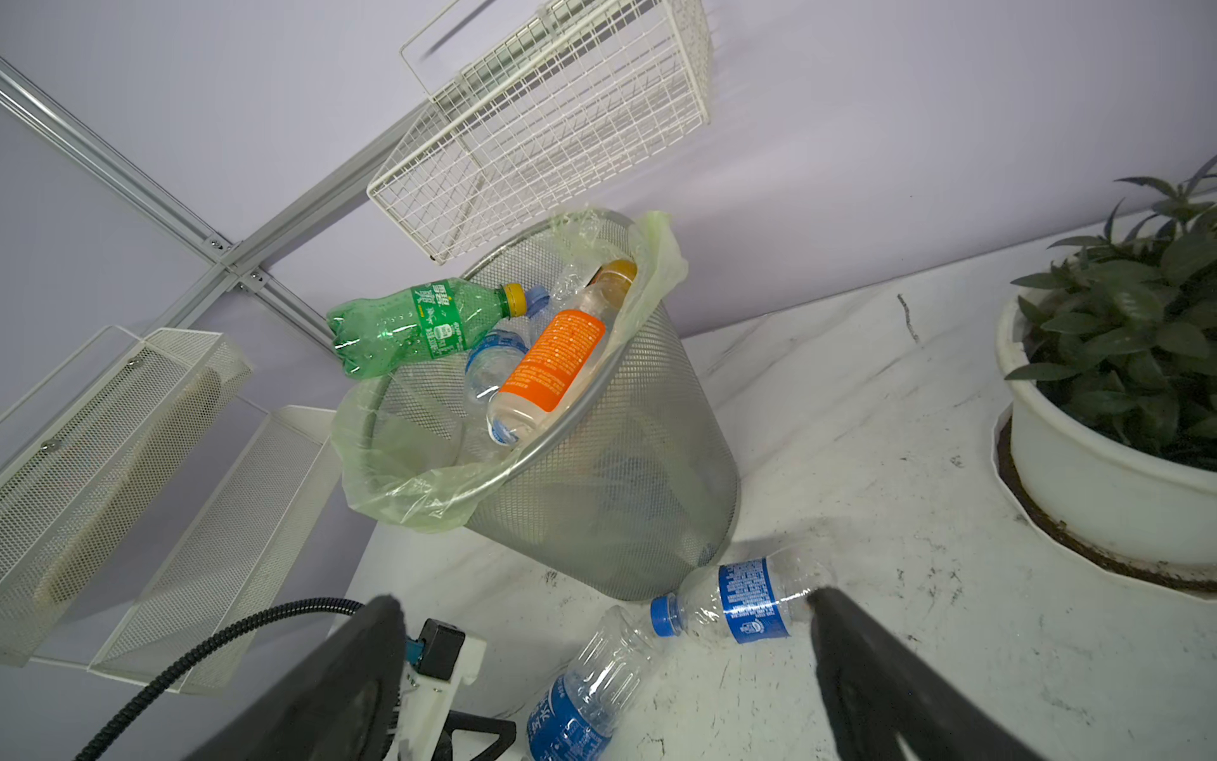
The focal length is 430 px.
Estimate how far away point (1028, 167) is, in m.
0.421
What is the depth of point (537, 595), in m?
0.506
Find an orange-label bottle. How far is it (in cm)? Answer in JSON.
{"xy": [542, 376], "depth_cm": 26.7}
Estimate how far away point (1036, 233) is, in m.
0.465
